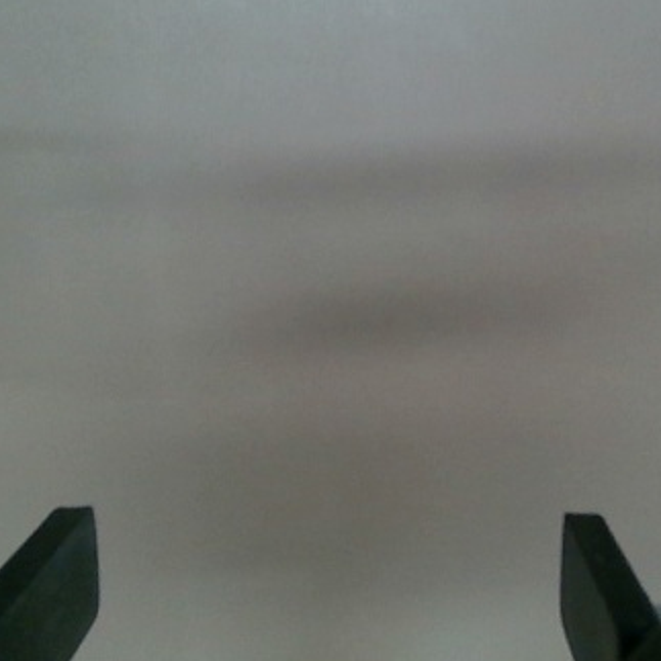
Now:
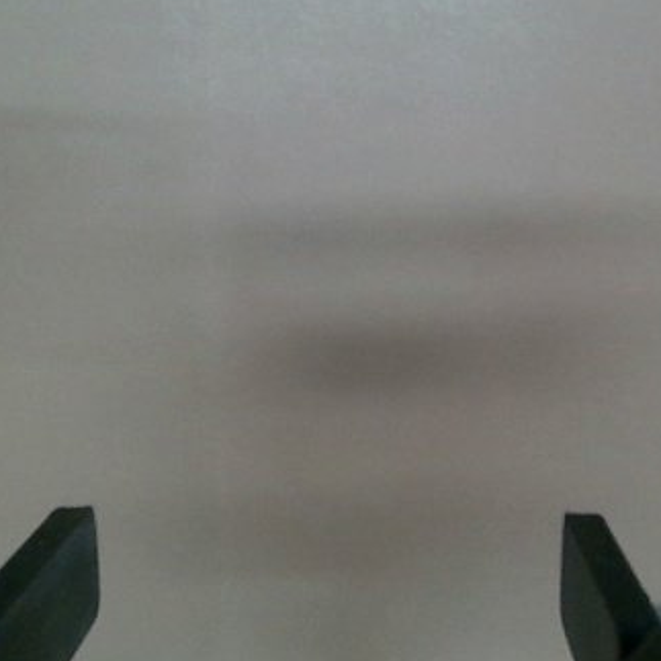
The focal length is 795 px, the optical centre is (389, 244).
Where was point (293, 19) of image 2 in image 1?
[231, 29]
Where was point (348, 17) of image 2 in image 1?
[287, 26]
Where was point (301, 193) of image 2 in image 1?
[248, 204]
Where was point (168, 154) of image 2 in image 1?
[112, 169]
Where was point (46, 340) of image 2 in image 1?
[0, 358]
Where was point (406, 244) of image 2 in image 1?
[355, 252]
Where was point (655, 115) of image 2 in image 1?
[602, 116]
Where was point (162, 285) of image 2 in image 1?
[113, 300]
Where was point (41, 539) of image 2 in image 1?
on the gripper
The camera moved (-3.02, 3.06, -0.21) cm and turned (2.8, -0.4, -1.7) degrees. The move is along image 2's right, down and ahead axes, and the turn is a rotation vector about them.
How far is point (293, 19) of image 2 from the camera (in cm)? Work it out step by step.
Match in image 1: (231, 29)
Lens distortion: small
Corrected for the turn = (231, 29) rotated by (-2.8, 0.4, 1.7) degrees = (244, 66)
Parallax in x = 244 - 293 = -49 px
Pixels from centre = 244 - 389 = -145 px
Depth = (focal length * move right - pixels from centre * move ahead) / parallax = (795 * (-3.02) - (-145) * (-0.21)) / (-49) = (-2400.9 - 30.45) / (-49) = -2431.35 / (-49) = 49.6 cm
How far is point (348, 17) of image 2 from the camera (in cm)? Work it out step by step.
Match in image 1: (287, 26)
Lens distortion: small
Corrected for the turn = (287, 26) rotated by (-2.8, 0.4, 1.7) degrees = (300, 65)
Parallax in x = 300 - 348 = -48 px
Pixels from centre = 300 - 389 = -89 px
Depth = (focal length * move right - pixels from centre * move ahead) / parallax = (795 * (-3.02) - (-89) * (-0.21)) / (-48) = (-2400.9 - 18.69) / (-48) = -2419.59 / (-48) = 50.4 cm
